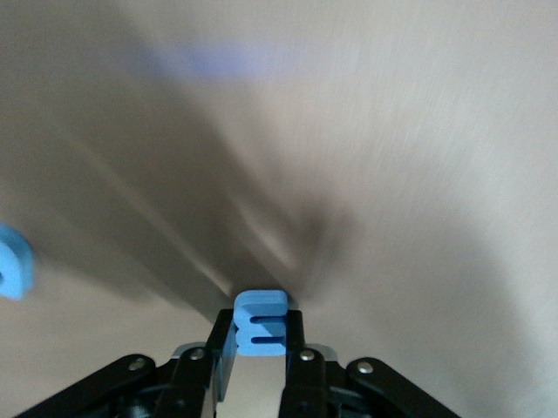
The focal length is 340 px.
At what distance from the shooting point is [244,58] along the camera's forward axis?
0.341 feet

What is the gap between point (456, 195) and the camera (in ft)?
0.421

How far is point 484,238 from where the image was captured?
139 mm

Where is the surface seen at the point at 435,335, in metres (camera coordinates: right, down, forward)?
(0.078, 0.062, 0.169)

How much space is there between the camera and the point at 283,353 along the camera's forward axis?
0.161m

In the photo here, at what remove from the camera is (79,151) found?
0.392 ft

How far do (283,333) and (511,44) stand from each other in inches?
5.38

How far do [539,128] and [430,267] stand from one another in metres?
0.066

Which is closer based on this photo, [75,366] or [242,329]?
[242,329]

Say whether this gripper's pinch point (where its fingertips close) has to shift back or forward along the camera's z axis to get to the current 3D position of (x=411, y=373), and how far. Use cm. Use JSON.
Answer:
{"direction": "forward", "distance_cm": 2.1}

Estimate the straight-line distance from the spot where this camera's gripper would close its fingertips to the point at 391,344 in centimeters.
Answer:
6.8

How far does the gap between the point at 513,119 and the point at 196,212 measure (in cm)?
11.8

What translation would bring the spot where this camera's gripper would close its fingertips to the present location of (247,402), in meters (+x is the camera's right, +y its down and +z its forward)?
(-0.010, 0.051, 0.035)

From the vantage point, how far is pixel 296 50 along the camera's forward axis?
0.337 ft

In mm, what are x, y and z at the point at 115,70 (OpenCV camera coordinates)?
(-52, -45, 105)

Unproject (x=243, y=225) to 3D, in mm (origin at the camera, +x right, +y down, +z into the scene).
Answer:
(-15, 5, 136)

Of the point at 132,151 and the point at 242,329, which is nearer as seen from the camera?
the point at 132,151

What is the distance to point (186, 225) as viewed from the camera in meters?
0.136

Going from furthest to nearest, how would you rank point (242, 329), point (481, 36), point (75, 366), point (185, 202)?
point (75, 366)
point (242, 329)
point (185, 202)
point (481, 36)

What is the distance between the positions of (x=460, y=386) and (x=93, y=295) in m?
0.202

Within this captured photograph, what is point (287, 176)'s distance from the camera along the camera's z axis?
0.124 metres

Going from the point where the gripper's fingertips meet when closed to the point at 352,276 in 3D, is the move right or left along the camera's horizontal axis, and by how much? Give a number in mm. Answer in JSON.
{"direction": "right", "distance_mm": 42}

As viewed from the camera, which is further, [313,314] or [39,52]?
[313,314]

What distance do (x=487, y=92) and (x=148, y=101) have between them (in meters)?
0.111

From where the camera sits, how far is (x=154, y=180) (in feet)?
0.411

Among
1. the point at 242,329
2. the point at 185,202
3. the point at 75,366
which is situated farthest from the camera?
the point at 75,366

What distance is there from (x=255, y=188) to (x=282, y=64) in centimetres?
4.5
